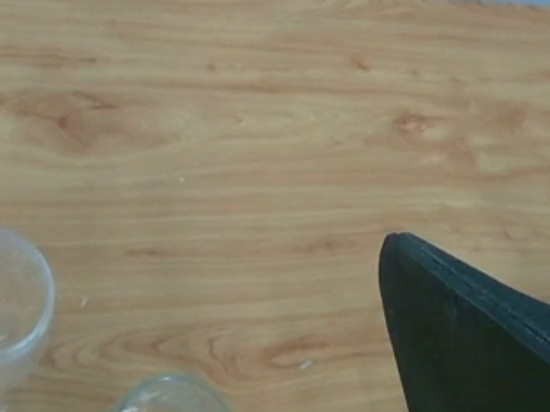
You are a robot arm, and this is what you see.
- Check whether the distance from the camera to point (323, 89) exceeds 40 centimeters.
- yes
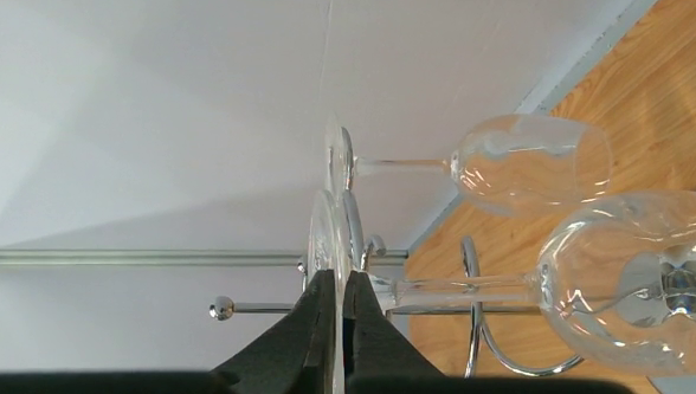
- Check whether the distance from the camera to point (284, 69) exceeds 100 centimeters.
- no
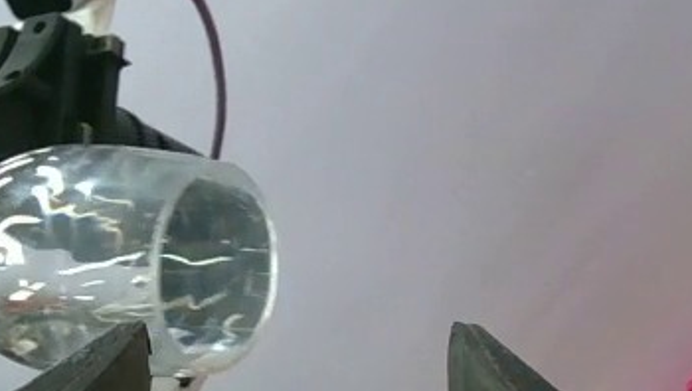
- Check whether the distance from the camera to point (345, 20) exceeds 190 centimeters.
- no
